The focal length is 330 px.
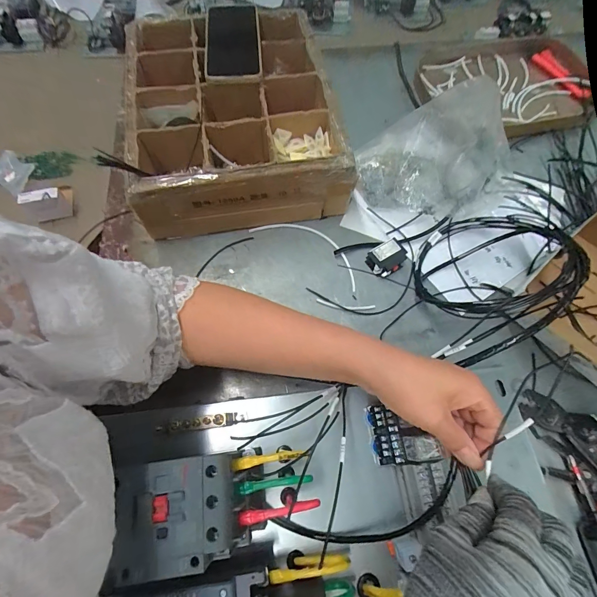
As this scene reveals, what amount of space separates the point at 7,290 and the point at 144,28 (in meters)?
0.523

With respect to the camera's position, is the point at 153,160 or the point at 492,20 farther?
the point at 492,20

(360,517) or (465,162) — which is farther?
(465,162)

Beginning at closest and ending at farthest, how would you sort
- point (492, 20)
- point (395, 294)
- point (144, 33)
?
1. point (395, 294)
2. point (144, 33)
3. point (492, 20)

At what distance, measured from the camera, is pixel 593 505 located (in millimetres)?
338

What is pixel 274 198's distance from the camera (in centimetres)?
43.8

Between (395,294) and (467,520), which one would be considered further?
(395,294)

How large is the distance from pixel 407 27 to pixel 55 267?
2.496 meters

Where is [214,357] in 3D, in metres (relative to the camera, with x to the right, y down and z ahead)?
(-0.080, 0.057, 0.317)

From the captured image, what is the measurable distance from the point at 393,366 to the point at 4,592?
25.0 cm

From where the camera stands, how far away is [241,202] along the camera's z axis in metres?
0.432

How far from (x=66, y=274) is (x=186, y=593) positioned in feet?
0.848

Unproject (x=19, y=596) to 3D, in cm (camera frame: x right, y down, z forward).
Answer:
(-11.6, 12.4, 13.7)

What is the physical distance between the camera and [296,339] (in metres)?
0.289

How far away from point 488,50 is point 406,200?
0.451 m

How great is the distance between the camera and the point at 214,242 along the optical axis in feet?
1.544

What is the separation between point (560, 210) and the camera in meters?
0.490

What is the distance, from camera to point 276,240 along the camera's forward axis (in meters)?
0.480

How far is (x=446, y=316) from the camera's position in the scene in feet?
1.415

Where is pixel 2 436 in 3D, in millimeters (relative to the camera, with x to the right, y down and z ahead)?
(-144, 67, 160)

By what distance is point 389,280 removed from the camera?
44.9 centimetres

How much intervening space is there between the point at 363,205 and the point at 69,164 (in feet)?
4.527

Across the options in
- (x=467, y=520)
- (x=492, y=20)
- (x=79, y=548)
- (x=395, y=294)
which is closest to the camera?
(x=79, y=548)
